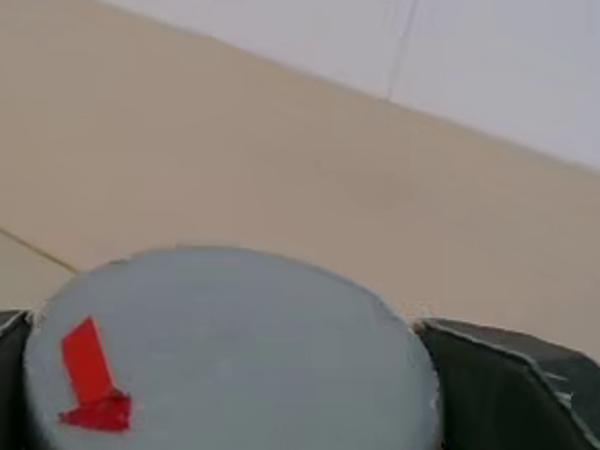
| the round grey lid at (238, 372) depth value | 8.6 centimeters |
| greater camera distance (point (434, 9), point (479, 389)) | point (434, 9) |
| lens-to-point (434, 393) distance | 8.9 centimeters |
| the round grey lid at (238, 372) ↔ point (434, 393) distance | 2.1 centimeters |
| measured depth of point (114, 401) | 7.9 centimeters |
